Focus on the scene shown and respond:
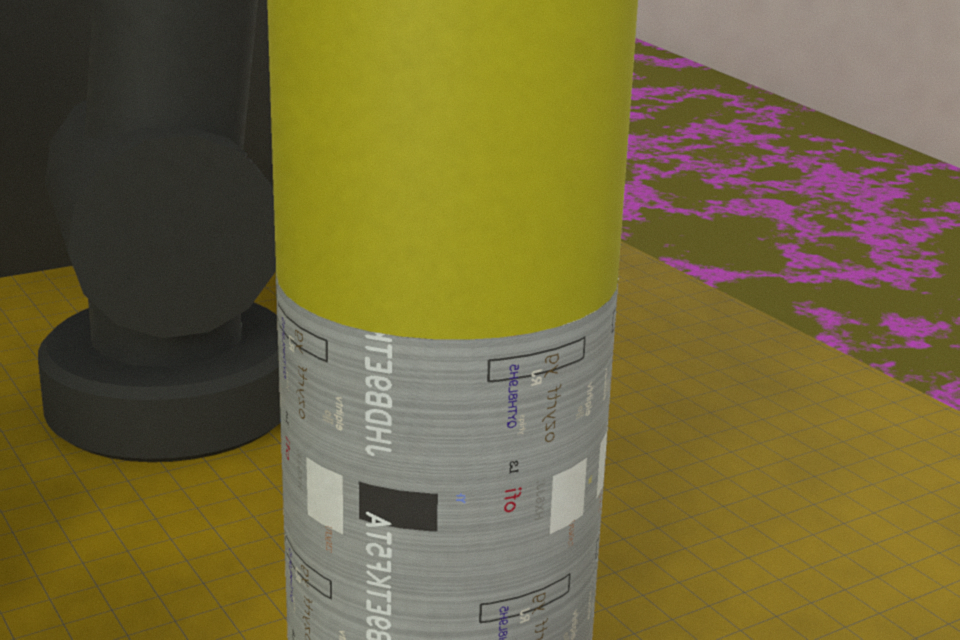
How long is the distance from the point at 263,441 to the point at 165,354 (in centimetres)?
5.7

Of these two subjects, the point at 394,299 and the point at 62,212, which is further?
the point at 62,212

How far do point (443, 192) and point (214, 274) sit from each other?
0.890ft

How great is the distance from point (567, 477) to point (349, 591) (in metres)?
0.063

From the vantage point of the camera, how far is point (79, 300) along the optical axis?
730mm

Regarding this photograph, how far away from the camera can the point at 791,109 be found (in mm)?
4089

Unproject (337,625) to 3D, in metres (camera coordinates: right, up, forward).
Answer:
(-0.037, -0.079, 0.357)

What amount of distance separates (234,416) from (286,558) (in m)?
0.204

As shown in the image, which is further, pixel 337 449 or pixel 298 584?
pixel 298 584

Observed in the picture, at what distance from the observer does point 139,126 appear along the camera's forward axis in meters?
0.538

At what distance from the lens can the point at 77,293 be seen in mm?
738

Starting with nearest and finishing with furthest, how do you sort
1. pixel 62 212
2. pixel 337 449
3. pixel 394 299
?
1. pixel 394 299
2. pixel 337 449
3. pixel 62 212

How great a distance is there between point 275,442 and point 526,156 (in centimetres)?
31.8

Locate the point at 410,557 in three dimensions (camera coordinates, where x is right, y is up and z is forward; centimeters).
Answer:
(-1.7, -5.9, 33.9)

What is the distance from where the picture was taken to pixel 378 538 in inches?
13.36

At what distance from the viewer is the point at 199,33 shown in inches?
20.84

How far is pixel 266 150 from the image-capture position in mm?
814

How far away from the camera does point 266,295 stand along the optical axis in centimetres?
74.3

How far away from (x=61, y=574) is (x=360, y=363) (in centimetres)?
22.7

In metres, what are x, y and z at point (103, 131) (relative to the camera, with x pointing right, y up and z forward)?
(-0.149, 0.075, 0.544)

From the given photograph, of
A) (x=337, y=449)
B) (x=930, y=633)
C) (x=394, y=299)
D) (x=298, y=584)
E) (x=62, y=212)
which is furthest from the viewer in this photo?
(x=62, y=212)

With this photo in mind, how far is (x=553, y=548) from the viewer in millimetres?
350

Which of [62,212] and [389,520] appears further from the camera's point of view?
[62,212]
